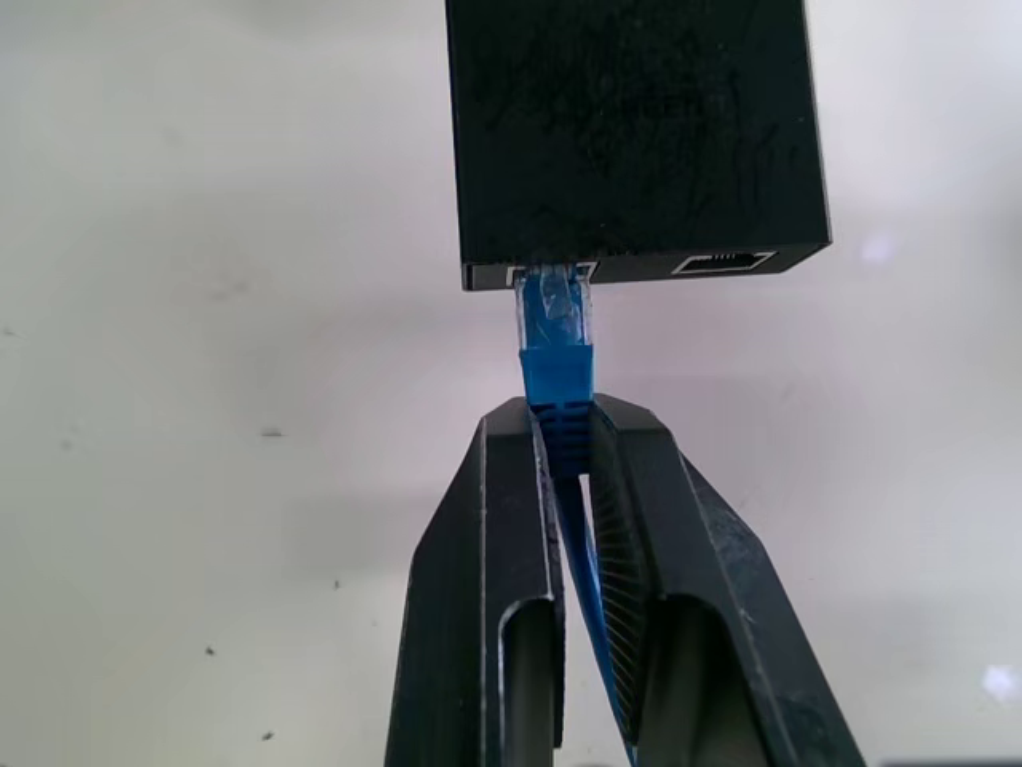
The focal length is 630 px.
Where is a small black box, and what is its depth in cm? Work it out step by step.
Pixel: (636, 143)
Edge pixels: (456, 145), (815, 124)
Size in pixels = √((815 - 456)² + (145 - 124)²) = 360 px
Actual size ≈ 4.8 cm
Depth = focal length × actual size / size in pixels = 630 × 4.8 / 360 = 8.4 cm
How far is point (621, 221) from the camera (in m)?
0.08
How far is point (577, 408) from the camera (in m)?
0.09
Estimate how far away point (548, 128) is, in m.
0.08
